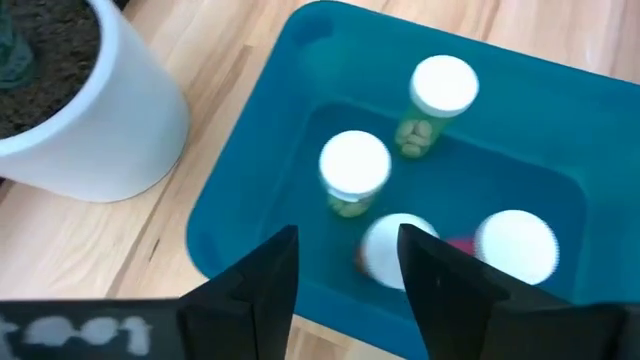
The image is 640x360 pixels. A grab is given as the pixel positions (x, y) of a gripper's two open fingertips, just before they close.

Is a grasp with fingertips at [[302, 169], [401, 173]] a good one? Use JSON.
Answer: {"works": true}

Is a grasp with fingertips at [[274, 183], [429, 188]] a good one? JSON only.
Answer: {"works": true}

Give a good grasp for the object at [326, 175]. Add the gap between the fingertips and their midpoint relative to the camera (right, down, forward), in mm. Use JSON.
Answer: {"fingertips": [[304, 174], [400, 184]], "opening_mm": 45, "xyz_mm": [14, -2, 153]}

